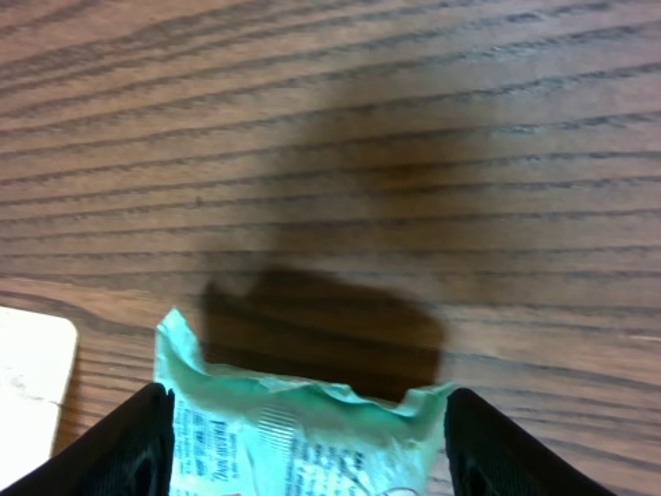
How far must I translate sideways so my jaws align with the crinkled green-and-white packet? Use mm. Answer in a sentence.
The sideways correction needed to align the end effector with the crinkled green-and-white packet is 9 mm to the left.
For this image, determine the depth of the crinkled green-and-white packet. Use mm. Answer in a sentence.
The crinkled green-and-white packet appears at a camera distance of 103 mm.
